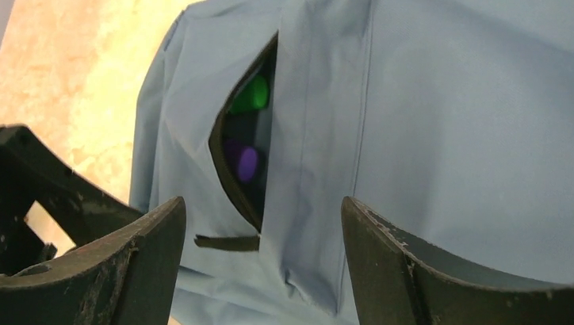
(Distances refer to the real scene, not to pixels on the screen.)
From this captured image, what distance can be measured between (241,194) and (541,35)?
7.84 inches

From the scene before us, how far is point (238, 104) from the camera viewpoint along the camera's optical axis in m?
0.265

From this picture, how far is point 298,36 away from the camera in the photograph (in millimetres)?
226

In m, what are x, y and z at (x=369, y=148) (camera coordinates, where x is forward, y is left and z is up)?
(0.232, -0.055, 0.009)

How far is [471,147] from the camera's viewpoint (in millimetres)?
205

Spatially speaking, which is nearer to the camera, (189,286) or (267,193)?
(267,193)

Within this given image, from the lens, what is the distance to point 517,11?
0.209 metres

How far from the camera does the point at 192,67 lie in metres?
0.300

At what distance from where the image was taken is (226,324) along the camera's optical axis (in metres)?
0.300

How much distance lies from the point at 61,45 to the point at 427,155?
0.609 meters

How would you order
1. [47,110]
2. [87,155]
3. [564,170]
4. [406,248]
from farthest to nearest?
1. [47,110]
2. [87,155]
3. [564,170]
4. [406,248]

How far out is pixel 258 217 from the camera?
8.58 inches

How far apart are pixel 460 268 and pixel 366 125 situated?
0.165m

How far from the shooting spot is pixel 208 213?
263 mm

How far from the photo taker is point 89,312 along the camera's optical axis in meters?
0.066

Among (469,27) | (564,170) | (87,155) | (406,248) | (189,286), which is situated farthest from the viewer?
(87,155)

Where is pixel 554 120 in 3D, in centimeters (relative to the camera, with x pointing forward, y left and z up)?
(19.0, -14.5, 2.3)

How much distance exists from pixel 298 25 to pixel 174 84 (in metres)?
0.136

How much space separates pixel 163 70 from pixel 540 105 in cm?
31.5

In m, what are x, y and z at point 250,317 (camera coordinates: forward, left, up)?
(0.291, 0.031, -0.131)

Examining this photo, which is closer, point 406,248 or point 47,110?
point 406,248

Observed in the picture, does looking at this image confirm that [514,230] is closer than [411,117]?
Yes

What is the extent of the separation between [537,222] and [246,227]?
0.554ft
